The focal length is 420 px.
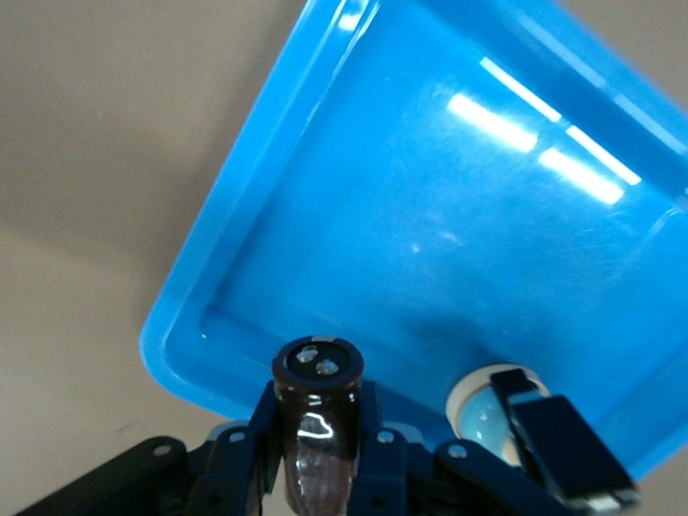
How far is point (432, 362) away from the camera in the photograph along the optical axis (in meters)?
0.271

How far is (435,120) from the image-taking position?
0.207 meters

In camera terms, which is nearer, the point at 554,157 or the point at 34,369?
the point at 554,157

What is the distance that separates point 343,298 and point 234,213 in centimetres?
8.5

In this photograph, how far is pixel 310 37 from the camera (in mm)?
165

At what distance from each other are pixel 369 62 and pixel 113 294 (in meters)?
0.194

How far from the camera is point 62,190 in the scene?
0.720 feet

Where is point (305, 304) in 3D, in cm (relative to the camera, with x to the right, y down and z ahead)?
(-2.5, 2.5, 24.9)

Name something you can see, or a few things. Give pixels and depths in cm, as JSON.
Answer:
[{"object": "tray", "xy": [248, 215], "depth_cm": 21.1}, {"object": "bell", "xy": [477, 420], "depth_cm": 24.6}, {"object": "dark electrolytic capacitor", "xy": [316, 414], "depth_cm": 12.8}]

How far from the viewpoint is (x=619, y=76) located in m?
0.175

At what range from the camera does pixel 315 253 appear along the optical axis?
235 mm

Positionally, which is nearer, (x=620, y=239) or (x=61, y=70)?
(x=61, y=70)

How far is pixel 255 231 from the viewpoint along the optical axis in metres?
0.227

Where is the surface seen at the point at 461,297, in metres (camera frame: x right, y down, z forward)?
(0.069, 0.021, 0.251)

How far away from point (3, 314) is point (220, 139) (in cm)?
17.6

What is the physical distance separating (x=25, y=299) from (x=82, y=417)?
9.4 centimetres

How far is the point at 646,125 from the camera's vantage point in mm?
185

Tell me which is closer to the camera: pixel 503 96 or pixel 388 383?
pixel 503 96
